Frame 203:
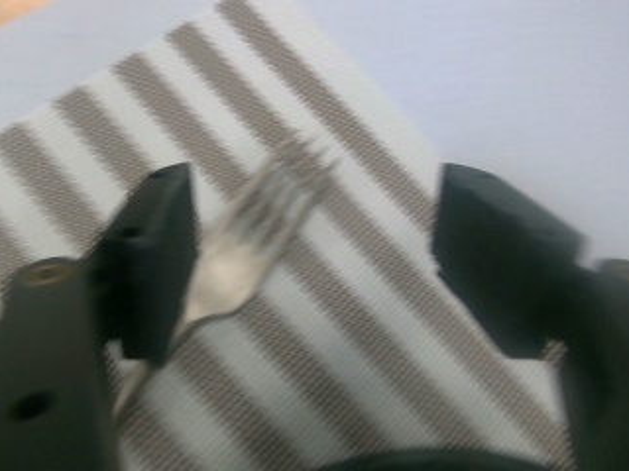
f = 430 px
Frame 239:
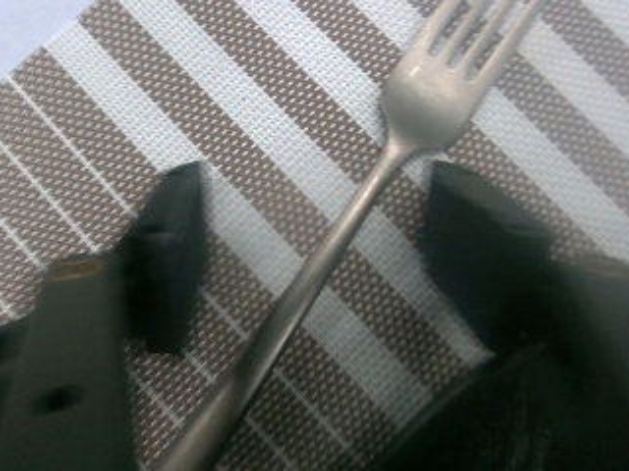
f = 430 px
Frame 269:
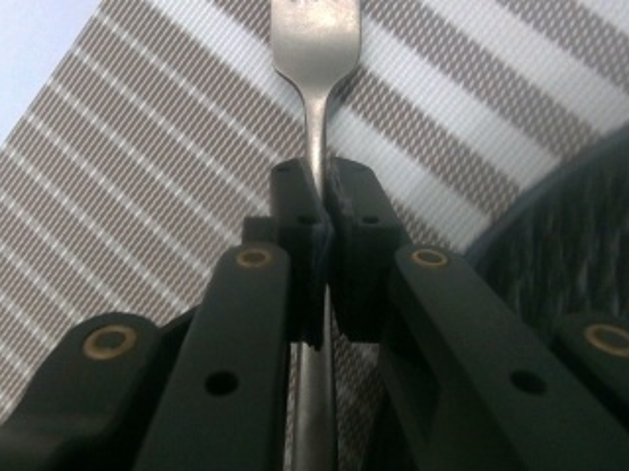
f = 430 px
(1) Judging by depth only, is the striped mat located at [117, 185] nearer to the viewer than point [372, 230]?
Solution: No
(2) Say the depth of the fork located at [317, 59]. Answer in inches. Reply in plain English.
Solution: From the viewpoint of this photo, the fork located at [317, 59] is 4 inches away.
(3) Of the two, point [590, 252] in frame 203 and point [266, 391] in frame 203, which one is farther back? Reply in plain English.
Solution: Of point [590, 252] in frame 203 and point [266, 391] in frame 203, the one sitting further away is point [590, 252] in frame 203.
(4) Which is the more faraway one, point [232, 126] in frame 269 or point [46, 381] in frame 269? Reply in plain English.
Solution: Between point [232, 126] in frame 269 and point [46, 381] in frame 269, the more distant from the lens is point [232, 126] in frame 269.
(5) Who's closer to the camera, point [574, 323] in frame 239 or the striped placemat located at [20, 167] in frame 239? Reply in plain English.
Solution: Of point [574, 323] in frame 239 and the striped placemat located at [20, 167] in frame 239, the one in front from the camera's view is point [574, 323] in frame 239.
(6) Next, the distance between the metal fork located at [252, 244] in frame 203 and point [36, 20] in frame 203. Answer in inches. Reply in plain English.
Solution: The direct distance between the metal fork located at [252, 244] in frame 203 and point [36, 20] in frame 203 works out to 4 inches.
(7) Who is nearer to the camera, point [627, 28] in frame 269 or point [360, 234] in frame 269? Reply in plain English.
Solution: Between point [627, 28] in frame 269 and point [360, 234] in frame 269, the one that comes first in depth is point [360, 234] in frame 269.
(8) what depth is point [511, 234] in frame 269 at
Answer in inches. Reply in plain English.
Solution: The depth at point [511, 234] in frame 269 is 4 inches.
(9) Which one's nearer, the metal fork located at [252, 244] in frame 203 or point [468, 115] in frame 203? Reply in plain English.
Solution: Of the metal fork located at [252, 244] in frame 203 and point [468, 115] in frame 203, the camera is closer to the metal fork located at [252, 244] in frame 203.
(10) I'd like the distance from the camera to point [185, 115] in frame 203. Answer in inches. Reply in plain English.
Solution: As far as I can tell, point [185, 115] in frame 203 is 6 inches from the camera.
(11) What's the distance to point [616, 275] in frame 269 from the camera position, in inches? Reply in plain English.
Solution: From where the picture was taken, point [616, 275] in frame 269 is about 4 inches away.
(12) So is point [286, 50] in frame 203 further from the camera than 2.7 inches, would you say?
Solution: Yes
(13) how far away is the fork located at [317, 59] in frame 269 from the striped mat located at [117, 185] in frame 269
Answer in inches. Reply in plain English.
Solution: As the crow flies, the striped mat located at [117, 185] in frame 269 to the fork located at [317, 59] in frame 269 is 3 inches.
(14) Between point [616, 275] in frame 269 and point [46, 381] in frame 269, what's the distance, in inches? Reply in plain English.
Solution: The distance of point [616, 275] in frame 269 from point [46, 381] in frame 269 is about 5 inches.
